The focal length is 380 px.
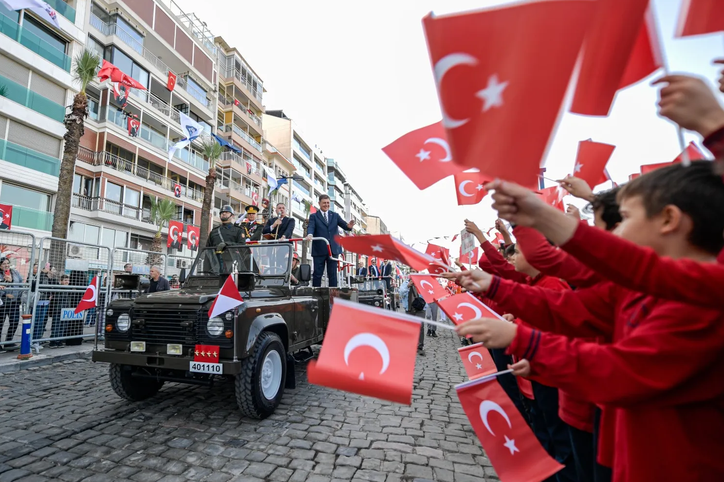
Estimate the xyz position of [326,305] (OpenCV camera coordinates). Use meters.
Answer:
(-0.59, 1.08, 6.37)

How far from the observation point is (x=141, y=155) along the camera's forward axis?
26377mm

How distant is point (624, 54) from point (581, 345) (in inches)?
35.1

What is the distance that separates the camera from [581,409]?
6.41 ft

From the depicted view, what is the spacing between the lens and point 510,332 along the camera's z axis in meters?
1.32

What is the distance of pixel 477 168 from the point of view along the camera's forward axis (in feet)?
3.63

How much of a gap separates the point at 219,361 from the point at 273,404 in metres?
0.90

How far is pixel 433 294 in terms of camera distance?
3.84 m

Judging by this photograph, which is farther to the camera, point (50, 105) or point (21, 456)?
point (50, 105)

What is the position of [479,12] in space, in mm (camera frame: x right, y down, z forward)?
(325, -631, 1057)

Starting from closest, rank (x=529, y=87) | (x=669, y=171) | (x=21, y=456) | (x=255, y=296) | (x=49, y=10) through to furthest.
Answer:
1. (x=529, y=87)
2. (x=669, y=171)
3. (x=21, y=456)
4. (x=255, y=296)
5. (x=49, y=10)

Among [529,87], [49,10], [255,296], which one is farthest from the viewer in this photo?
[49,10]

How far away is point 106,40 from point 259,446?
29.4m

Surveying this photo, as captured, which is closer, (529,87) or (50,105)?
(529,87)

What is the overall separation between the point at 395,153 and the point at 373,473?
2466 mm

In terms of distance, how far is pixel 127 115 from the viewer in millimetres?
24953

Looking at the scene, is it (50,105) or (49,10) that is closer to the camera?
(49,10)

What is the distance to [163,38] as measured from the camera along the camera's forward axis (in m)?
28.2

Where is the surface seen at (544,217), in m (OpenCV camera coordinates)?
(0.53, -0.07, 1.10)

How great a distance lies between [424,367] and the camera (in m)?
7.11

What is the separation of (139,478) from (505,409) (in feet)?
8.90

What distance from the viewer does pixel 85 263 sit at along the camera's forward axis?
860cm

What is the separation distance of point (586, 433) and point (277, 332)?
11.7 feet
